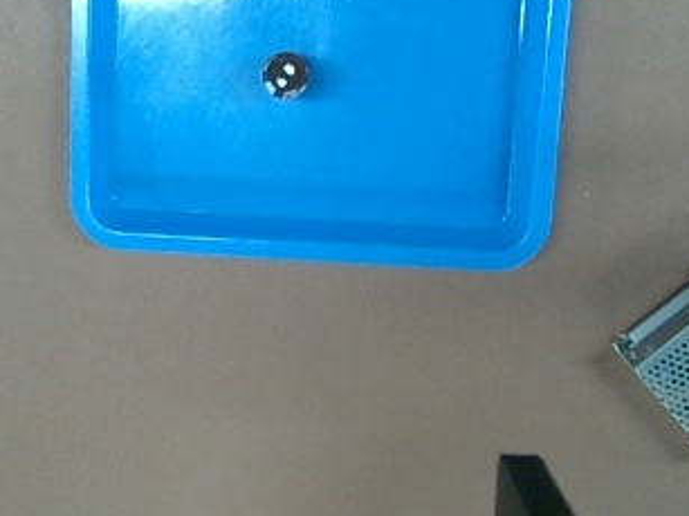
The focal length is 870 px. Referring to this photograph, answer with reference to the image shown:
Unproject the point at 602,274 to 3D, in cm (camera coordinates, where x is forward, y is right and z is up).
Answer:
(64.7, 18.7, -1.1)

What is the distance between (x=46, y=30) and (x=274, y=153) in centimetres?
18.6

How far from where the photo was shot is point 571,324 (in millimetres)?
656

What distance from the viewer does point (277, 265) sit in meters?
0.64

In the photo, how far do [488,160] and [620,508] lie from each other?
28.7 centimetres

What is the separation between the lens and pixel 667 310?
64.0 centimetres

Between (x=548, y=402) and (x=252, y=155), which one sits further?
(x=548, y=402)

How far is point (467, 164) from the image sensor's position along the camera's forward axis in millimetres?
627

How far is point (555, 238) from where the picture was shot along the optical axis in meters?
0.64

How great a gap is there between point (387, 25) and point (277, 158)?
0.12 metres

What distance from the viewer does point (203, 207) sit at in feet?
2.07

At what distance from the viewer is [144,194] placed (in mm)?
628

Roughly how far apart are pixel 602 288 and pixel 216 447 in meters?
0.31

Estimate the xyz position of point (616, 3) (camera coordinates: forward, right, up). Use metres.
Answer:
(0.601, 0.189, 0.178)

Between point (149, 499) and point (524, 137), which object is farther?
point (149, 499)

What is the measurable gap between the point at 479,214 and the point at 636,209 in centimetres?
11.2

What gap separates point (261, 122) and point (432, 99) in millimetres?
122

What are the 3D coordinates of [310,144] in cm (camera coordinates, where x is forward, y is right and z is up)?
(62.1, -2.5, 8.2)

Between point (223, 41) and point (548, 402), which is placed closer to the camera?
point (223, 41)

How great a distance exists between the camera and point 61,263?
2.097 feet

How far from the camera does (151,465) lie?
67.8cm
